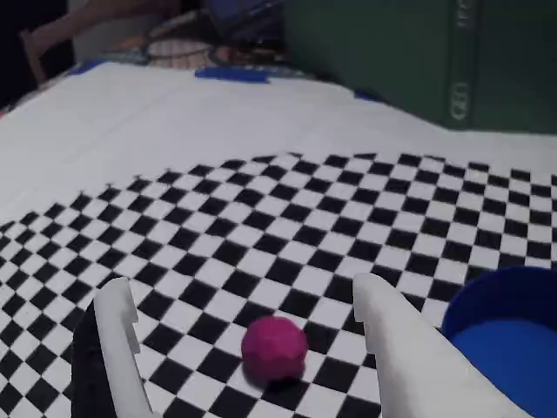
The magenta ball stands 3.1 cm high.
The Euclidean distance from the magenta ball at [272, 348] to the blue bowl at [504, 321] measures 13.9 cm.
